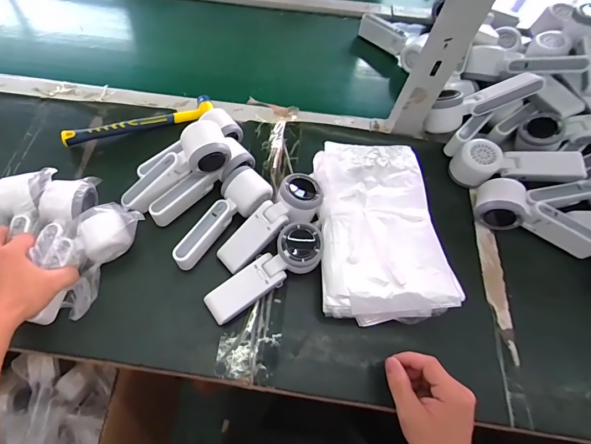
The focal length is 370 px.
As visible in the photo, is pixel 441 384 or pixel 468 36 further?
pixel 468 36

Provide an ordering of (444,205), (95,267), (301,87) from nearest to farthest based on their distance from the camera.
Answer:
(95,267) → (444,205) → (301,87)

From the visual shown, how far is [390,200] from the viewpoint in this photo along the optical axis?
51.9 cm

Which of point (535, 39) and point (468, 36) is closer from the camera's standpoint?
point (468, 36)

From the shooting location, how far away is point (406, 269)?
0.48m

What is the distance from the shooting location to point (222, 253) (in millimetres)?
490

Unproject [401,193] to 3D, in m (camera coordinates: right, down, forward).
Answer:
(0.141, -0.039, 0.524)

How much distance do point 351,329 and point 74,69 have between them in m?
0.67

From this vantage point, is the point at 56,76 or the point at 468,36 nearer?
the point at 468,36

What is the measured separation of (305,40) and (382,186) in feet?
1.25

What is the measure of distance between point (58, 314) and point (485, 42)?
0.76 meters

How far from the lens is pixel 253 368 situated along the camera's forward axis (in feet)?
1.45

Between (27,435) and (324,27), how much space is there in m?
0.99

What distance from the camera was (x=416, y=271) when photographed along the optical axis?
1.587 ft

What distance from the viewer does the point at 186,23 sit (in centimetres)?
72.4

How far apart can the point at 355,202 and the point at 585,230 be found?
322 millimetres

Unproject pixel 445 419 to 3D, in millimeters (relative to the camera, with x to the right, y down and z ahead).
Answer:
(148, 199, 398)

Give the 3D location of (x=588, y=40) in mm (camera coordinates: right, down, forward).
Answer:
(451, -284, 631)

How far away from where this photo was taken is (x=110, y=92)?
0.61m

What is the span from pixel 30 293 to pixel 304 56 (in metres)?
0.60

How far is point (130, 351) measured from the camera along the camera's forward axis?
1.419 ft

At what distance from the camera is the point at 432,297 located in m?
0.47

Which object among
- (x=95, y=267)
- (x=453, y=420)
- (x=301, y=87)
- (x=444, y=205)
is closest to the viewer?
(x=453, y=420)
